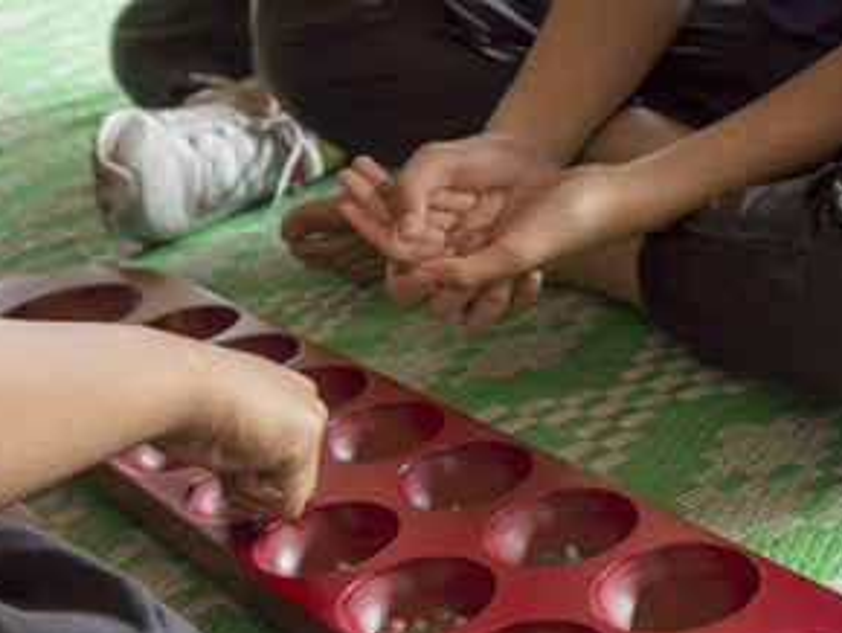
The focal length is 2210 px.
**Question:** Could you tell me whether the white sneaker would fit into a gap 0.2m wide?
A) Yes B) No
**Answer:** A)

